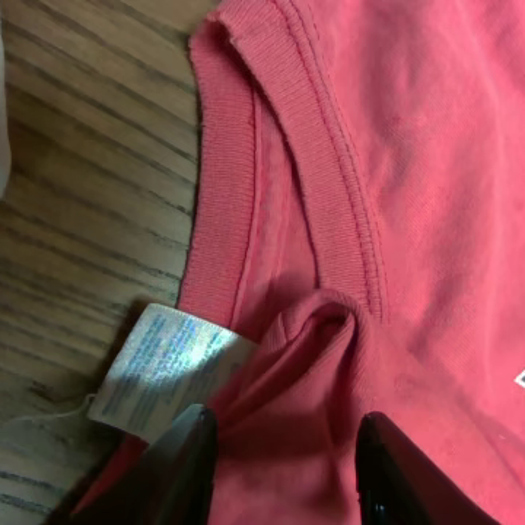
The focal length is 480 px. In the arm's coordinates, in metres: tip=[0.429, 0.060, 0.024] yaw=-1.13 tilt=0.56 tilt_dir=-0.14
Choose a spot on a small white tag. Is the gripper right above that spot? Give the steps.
Small white tag: pixel (183, 355)
Spot straight below the gripper: (255, 398)
Error right in the image ~ -0.018 m
Error up in the image ~ 0.011 m
Image right, in the arm's axes = (cos(yaw), sin(yaw)) = (cos(-1.13), sin(-1.13)) = (0.427, -0.904)
Image up, in the arm's axes = (-sin(yaw), cos(yaw)) = (0.904, 0.427)
Move = error right * image right + error up * image up = -0.018 * (0.427, -0.904) + 0.011 * (0.904, 0.427) = (0.002, 0.021) m
New position = tip + move = (0.429, 0.060) + (0.002, 0.021) = (0.431, 0.081) m
Length of the move = sqrt(0.002**2 + 0.021**2) = 0.021 m
Lined up (within 0.02 m)? 0.021 >= 0.02, so no
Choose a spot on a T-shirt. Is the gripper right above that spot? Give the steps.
T-shirt: pixel (474, 253)
Spot straight below the gripper: (255, 398)
Error right in the image ~ 0.072 m
Error up in the image ~ 0.037 m
Image right, in the arm's axes = (cos(yaw), sin(yaw)) = (cos(-1.13), sin(-1.13)) = (0.427, -0.904)
Image up, in the arm's axes = (-sin(yaw), cos(yaw)) = (0.904, 0.427)
Move = error right * image right + error up * image up = 0.072 * (0.427, -0.904) + 0.037 * (0.904, 0.427) = (0.064, -0.049) m
New position = tip + move = (0.429, 0.060) + (0.064, -0.049) = (0.493, 0.011) m
Length of the move = sqrt(0.064**2 + (-0.049)**2) = 0.081 m
Lined up (within 0.02 m)? 0.081 >= 0.02, so no
